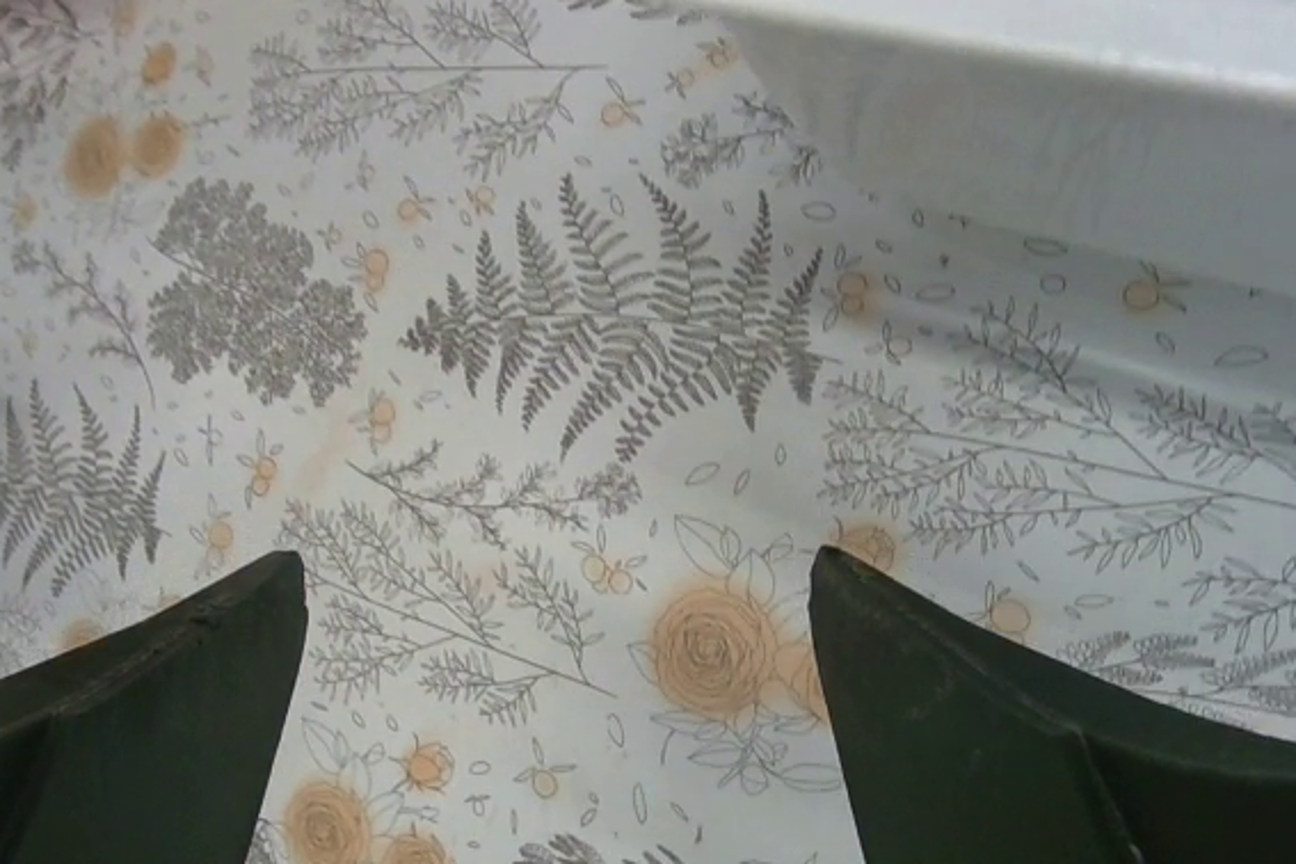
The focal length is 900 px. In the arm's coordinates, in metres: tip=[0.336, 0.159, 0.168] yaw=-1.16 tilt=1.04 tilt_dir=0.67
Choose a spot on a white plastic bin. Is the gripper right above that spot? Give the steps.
White plastic bin: at (1109, 110)
Where the gripper would land: (754, 569)
Error right in the picture ≈ 0.086 m
Error up in the picture ≈ 0.069 m
Picture right, in the arm's axes = (cos(yaw), sin(yaw)) = (cos(-1.16), sin(-1.16)) = (0.399, -0.917)
Picture up, in the arm's axes = (-sin(yaw), cos(yaw)) = (0.917, 0.399)
Move = error right × picture right + error up × picture up = 0.086 × (0.399, -0.917) + 0.069 × (0.917, 0.399) = (0.098, -0.051) m
New position = tip + move = (0.336, 0.159) + (0.098, -0.051) = (0.434, 0.108) m
Length of the move = √(0.098² + (-0.051)²) = 0.110 m
Lined up (within 0.02 m)? 0.110 ≥ 0.02, so no
